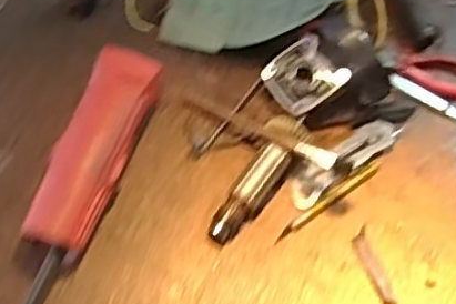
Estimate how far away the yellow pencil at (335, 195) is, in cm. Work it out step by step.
Edge pixels: (282, 230), (381, 162)
Real size across the line of sight ~ 11.4 cm
Apparent size = sqrt((381 - 282)**2 + (230 - 162)**2) = 120 px
Focal length ~ 670 px
Depth = focal length * real size / apparent size = 670 * 11.4 / 120 = 63.6 cm
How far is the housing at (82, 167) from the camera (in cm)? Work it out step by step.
Edge pixels: (137, 51), (49, 244)
Real size across the line of sight ~ 19.3 cm
Apparent size = sqrt((137 - 49)**2 + (244 - 51)**2) = 212 px
Depth = focal length * real size / apparent size = 670 * 19.3 / 212 = 61.0 cm
